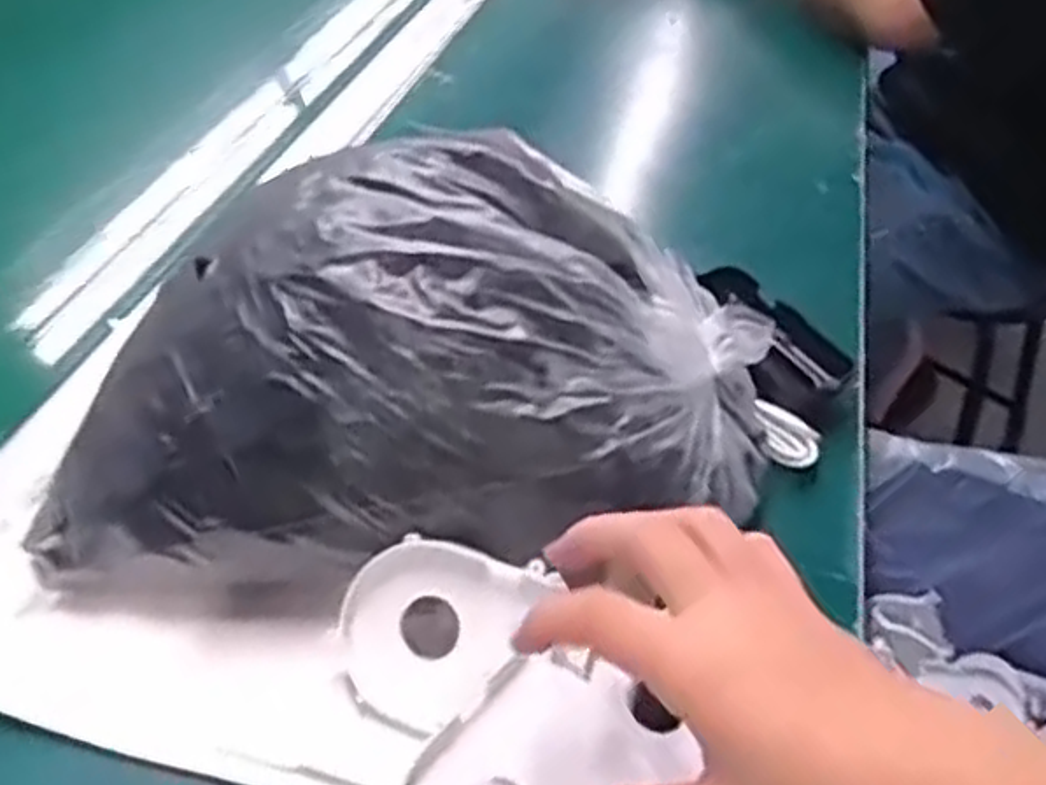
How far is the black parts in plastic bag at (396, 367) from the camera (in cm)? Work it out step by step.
Edges: (73, 436), (770, 339)
Actual size ≈ 29.6 cm
Size in the image = √((770 − 73)² + (436 − 339)²) = 704 px
Focal length ≈ 1070 px
Depth = focal length × actual size / size in the image = 1070 × 29.6 / 704 = 45.0 cm
